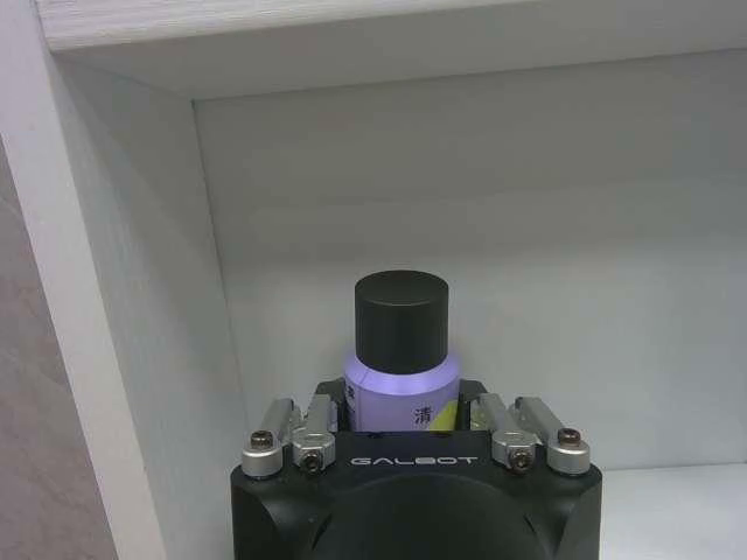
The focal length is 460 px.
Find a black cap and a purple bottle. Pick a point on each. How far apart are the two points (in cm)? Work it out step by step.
Black cap: at (400, 303), depth ≈ 16.3 cm
Purple bottle: at (400, 373), depth ≈ 16.9 cm
Gap in the image plane ≈ 2.6 cm
Depth gap = 16.9 - 16.3 = 0.6 cm
Distance = √(gap in the image plane² + depth gap²) = √(2.6² + 0.6²) = 2.7 cm
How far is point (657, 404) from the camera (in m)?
0.240
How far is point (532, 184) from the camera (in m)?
0.217
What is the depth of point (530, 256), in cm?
22.5
